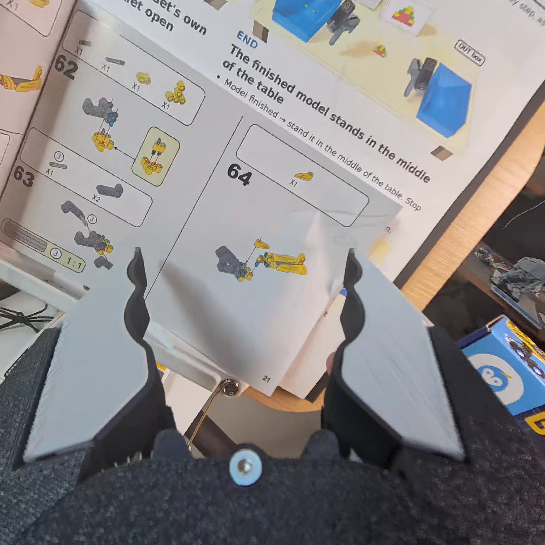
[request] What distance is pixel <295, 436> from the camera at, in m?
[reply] 0.353 m
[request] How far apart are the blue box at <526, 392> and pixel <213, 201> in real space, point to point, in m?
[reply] 0.284 m
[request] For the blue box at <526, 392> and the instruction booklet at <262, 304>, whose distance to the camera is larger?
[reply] the blue box
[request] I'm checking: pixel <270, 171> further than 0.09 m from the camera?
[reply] yep
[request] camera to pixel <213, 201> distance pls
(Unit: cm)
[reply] 14.9 cm
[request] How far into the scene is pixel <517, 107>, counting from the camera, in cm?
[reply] 15.5 cm
